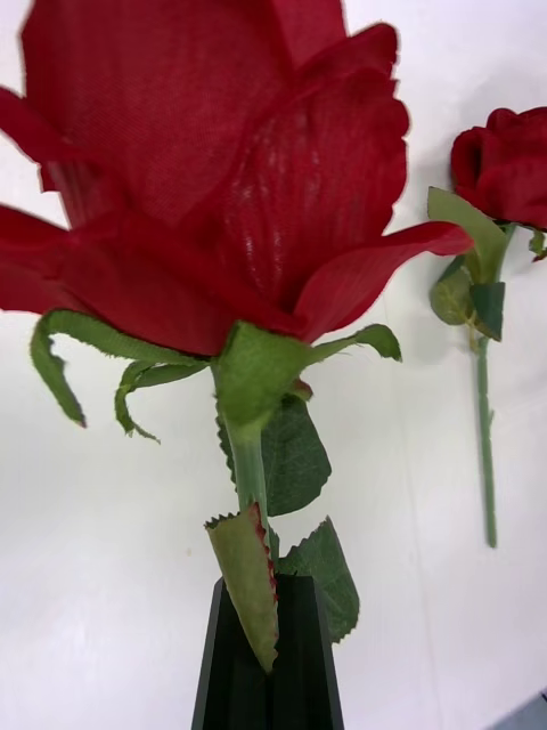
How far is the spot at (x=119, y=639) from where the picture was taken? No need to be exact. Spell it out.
twenty-six centimetres
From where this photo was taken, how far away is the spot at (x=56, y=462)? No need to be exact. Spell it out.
twenty-three centimetres
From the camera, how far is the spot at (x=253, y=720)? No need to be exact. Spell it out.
eight centimetres
